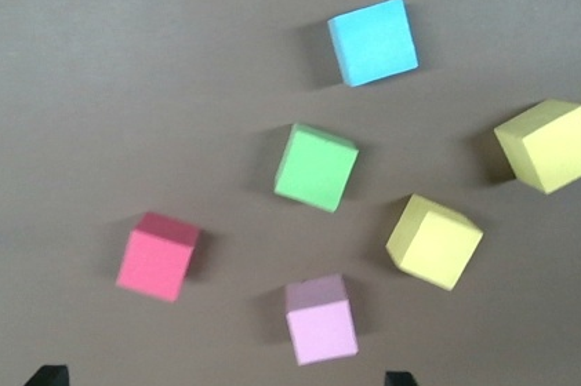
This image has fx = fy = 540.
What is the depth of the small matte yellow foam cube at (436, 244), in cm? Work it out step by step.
Real size ≈ 7.5 cm
Edges: (397, 225), (468, 260)
Apparent size = √((468 − 397)² + (260 − 225)²) = 79 px
Depth = focal length × real size ÷ apparent size = 540 × 7.5 ÷ 79 = 51.3 cm
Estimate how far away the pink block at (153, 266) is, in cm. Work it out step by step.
Real size ≈ 8.0 cm
Edges: (145, 294), (169, 218)
Apparent size = √((169 − 145)² + (294 − 218)²) = 80 px
Depth = focal length × real size ÷ apparent size = 540 × 8.0 ÷ 80 = 54.0 cm
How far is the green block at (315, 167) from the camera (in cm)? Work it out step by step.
Real size ≈ 6.2 cm
Edges: (283, 157), (347, 178)
Apparent size = √((347 − 283)² + (178 − 157)²) = 67 px
Depth = focal length × real size ÷ apparent size = 540 × 6.2 ÷ 67 = 50.0 cm
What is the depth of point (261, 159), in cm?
54.5
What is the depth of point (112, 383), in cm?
61.6
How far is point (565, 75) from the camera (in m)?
0.52
